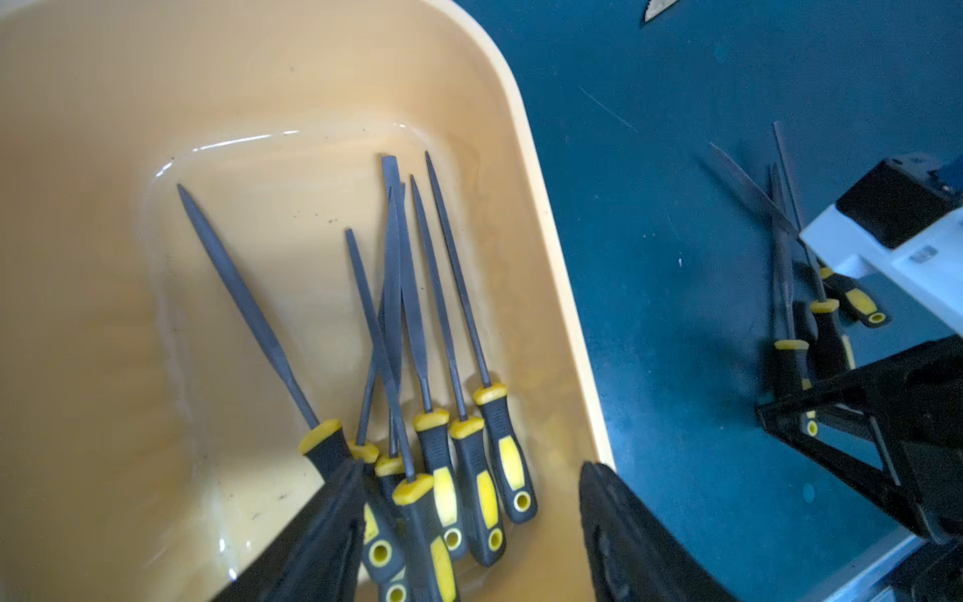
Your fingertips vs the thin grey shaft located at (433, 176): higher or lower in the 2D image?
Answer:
Lower.
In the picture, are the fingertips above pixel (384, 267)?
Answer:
No.
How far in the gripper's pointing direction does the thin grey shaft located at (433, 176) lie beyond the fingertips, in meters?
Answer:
0.115 meters.
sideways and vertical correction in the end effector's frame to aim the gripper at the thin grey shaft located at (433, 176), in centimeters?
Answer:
Left: 2.2 centimeters / up: 6.0 centimeters.
